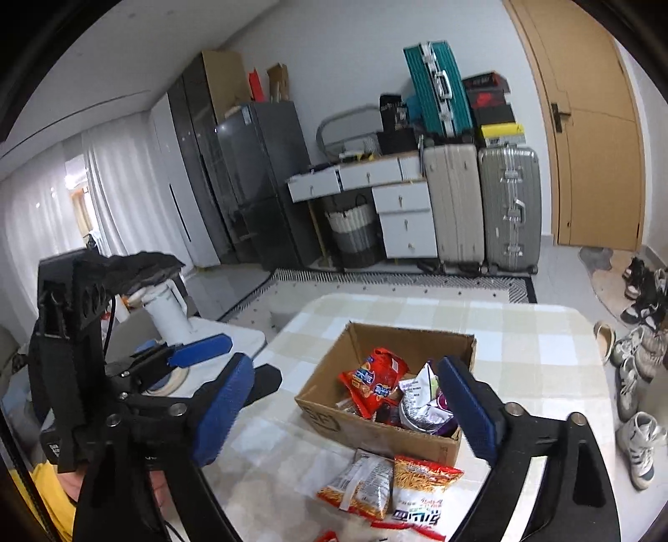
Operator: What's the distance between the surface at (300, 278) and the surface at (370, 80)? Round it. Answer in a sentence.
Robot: The surface at (370, 80) lies at a distance from the surface at (300, 278) of about 194 centimeters.
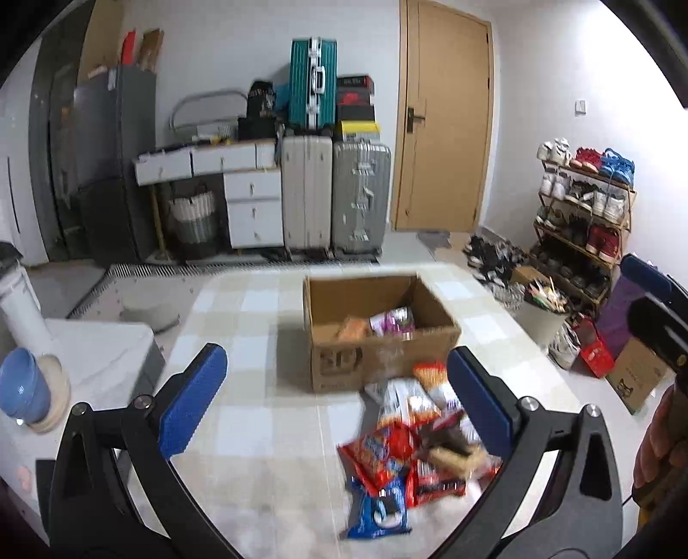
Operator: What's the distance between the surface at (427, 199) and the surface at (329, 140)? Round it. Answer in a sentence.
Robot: The surface at (329, 140) lies at a distance from the surface at (427, 199) of about 129 centimeters.
